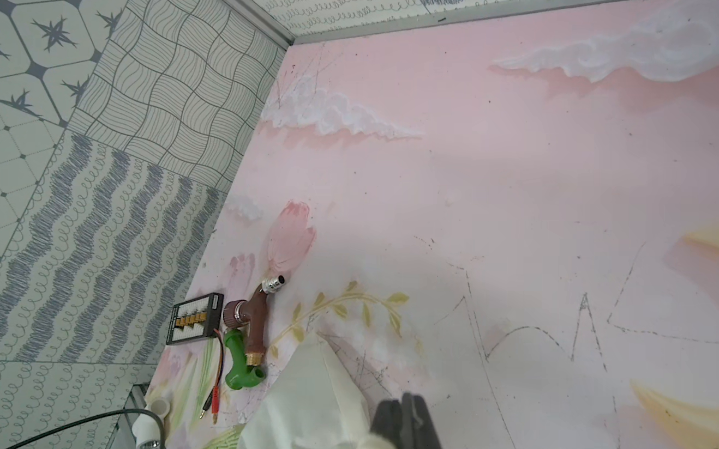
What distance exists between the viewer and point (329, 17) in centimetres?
66.6

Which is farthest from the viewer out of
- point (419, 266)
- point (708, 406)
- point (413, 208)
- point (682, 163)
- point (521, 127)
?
point (413, 208)

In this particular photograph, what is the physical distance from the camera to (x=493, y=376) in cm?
31.9

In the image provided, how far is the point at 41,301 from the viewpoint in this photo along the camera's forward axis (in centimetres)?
66.1

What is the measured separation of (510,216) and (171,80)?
65.4cm

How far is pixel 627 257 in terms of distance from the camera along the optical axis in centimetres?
27.1

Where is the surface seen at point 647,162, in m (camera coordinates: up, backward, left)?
(0.048, -0.277, -0.237)

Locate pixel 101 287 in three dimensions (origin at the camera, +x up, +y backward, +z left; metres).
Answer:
(-0.104, -0.712, 0.455)

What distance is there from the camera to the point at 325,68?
2.130 feet

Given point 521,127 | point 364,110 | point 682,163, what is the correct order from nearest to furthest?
point 682,163 < point 521,127 < point 364,110

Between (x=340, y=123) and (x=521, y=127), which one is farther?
(x=340, y=123)

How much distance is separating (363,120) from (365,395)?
34.4cm

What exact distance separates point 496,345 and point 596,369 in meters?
0.081

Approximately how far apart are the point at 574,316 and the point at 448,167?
19.5cm

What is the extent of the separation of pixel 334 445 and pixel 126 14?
0.695m

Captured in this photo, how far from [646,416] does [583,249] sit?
11.8cm

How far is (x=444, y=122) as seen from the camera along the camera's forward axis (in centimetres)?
43.3

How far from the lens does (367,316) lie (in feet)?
1.421

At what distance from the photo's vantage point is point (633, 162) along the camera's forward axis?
28.3 centimetres

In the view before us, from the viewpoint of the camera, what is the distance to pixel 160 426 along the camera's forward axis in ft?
2.137

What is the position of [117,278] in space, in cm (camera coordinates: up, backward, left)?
(-9.1, -72.4, 43.7)

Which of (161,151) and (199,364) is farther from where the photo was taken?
(161,151)
